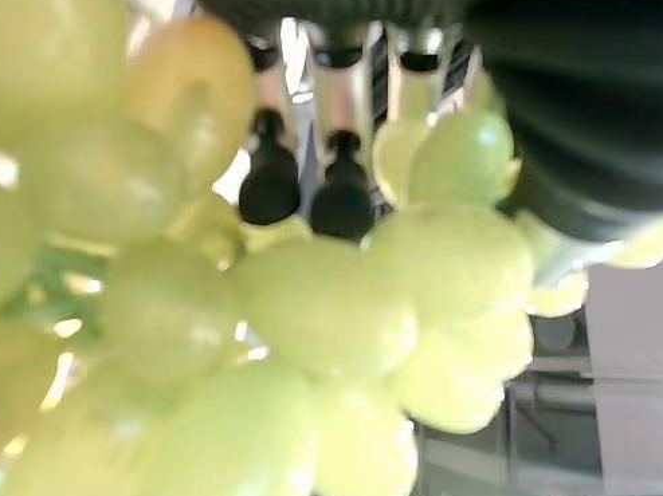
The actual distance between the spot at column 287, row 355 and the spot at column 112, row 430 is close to 2.9 centimetres.
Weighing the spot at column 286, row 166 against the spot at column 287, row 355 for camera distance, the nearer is the spot at column 287, row 355.
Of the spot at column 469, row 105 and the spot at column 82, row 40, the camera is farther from the spot at column 469, row 105.
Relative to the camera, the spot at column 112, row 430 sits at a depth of 7.2 centimetres.
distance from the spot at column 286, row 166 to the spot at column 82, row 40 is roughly 5.3 centimetres
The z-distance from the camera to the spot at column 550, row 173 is 6.3 centimetres.
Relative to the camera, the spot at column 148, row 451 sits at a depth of 7.1 centimetres.
